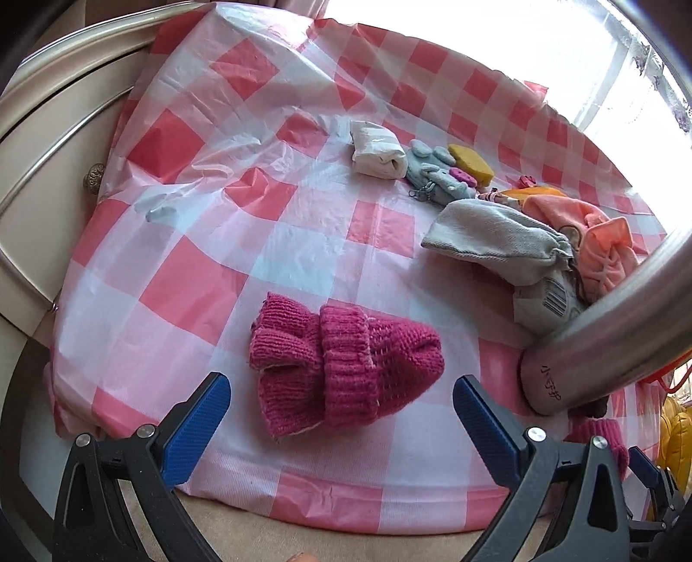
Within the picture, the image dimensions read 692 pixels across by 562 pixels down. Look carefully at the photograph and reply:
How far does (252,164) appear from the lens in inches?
8.67

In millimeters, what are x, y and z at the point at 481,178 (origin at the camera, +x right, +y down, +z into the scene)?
(176, -151, 277)

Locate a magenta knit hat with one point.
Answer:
(346, 367)

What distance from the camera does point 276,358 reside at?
110 mm

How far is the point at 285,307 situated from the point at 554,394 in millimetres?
183

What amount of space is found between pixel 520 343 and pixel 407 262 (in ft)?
0.38

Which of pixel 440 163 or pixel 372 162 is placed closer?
pixel 372 162

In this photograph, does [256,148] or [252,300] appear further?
[256,148]

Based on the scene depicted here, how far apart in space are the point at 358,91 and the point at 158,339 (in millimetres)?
369

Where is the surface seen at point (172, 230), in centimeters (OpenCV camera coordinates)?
(-11.1, -4.5, 14.7)

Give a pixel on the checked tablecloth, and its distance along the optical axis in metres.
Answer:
(216, 268), 0.164 metres

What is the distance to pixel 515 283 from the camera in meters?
0.17

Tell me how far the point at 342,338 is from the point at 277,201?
0.496 feet

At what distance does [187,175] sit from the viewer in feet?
0.58

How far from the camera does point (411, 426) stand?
0.14 meters

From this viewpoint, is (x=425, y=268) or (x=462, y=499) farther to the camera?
(x=425, y=268)

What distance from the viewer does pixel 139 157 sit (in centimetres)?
14.5

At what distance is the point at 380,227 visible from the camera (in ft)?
0.71

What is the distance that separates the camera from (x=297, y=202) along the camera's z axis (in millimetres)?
218
